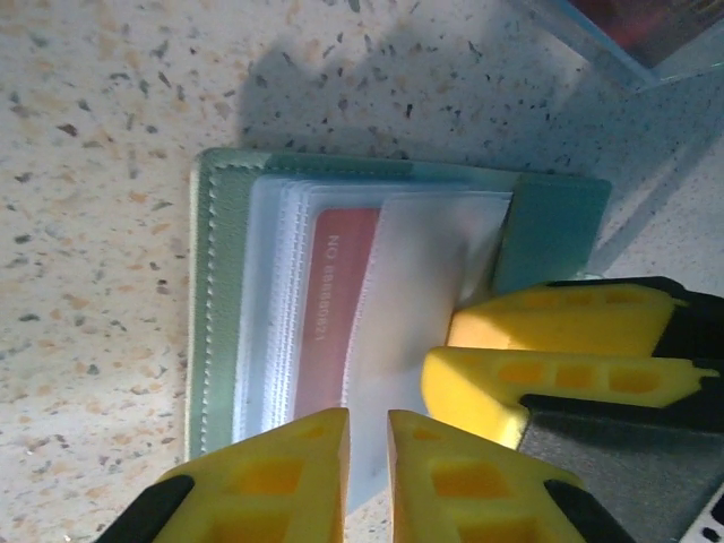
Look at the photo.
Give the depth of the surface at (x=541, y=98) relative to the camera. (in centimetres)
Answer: Around 14.1 centimetres
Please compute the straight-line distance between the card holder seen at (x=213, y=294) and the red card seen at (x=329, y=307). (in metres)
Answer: Around 0.027 metres
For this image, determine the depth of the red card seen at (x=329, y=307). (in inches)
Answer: Around 4.2 inches
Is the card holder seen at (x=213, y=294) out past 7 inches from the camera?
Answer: No
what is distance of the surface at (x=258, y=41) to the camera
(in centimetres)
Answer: Around 8.8 centimetres
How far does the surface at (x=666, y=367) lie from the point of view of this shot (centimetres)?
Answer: Around 9.5 centimetres
